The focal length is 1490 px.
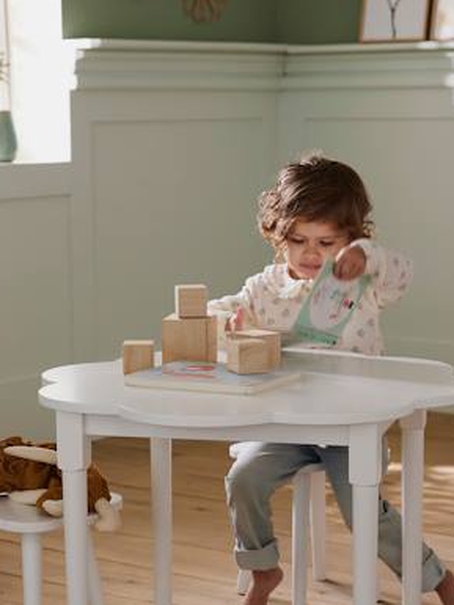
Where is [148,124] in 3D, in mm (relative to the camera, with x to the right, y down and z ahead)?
(-250, -564, 4758)

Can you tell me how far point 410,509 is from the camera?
8.60 ft

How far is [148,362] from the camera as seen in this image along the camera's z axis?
8.21 feet

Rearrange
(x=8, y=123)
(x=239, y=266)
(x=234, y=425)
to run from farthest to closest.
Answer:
(x=239, y=266) > (x=8, y=123) > (x=234, y=425)

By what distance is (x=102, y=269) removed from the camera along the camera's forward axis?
184 inches

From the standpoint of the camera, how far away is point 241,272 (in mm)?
5239

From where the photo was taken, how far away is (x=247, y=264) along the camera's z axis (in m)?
5.26

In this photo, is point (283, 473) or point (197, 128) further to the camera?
point (197, 128)

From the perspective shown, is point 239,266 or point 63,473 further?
point 239,266

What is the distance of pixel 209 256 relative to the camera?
508 cm

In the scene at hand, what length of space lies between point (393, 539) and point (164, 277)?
2277 mm

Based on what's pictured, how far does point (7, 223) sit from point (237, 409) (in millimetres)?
2211

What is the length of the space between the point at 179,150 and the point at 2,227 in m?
0.84

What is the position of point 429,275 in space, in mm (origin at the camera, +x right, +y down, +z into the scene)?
(677, -89, 5006)

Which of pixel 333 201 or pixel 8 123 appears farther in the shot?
pixel 8 123

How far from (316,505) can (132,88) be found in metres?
1.96

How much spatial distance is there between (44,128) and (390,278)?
2024 mm

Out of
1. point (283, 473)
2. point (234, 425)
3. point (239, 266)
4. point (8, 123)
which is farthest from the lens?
point (239, 266)

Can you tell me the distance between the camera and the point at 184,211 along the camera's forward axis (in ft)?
16.3

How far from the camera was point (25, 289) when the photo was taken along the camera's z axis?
438 cm

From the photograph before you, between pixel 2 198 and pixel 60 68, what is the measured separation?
469 millimetres

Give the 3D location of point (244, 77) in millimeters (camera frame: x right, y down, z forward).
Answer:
(58, -762, 5092)

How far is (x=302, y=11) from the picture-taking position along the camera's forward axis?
526 centimetres
